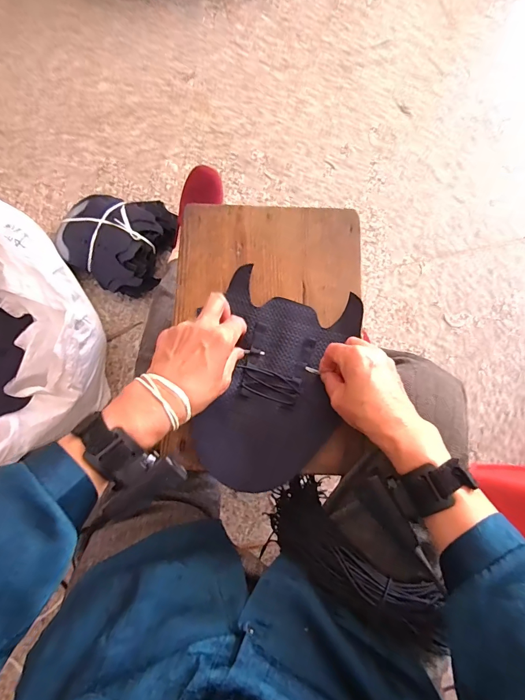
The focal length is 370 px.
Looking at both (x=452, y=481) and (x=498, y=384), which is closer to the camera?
(x=452, y=481)

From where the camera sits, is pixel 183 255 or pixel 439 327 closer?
pixel 183 255

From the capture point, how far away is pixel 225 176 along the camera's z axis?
984mm

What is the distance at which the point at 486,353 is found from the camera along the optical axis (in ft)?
2.79

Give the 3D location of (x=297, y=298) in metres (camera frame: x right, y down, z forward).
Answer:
(0.044, -0.062, 0.463)

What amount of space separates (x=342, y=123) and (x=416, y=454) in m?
0.98

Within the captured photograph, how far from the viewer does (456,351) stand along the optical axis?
84.9 centimetres

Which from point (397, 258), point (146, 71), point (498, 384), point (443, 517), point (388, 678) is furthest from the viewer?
point (146, 71)

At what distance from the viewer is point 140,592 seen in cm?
37.1

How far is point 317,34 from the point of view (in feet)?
3.52

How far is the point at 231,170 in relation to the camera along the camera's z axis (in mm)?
988

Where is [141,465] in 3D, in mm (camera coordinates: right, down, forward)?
(-105, 101, 325)

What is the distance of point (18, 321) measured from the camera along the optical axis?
0.64 meters

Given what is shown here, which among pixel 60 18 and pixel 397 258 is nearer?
pixel 397 258

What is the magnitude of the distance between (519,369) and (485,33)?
0.95m

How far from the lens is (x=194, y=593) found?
1.179 feet

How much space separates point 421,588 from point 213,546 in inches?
8.57

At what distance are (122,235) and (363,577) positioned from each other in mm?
785

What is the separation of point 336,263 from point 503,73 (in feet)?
3.38

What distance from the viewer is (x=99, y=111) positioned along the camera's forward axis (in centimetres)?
102.4

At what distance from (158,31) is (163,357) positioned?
45.38 inches

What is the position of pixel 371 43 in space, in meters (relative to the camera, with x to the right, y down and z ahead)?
(0.302, -0.841, 1.064)

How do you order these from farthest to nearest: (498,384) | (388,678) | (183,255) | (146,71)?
(146,71), (498,384), (183,255), (388,678)
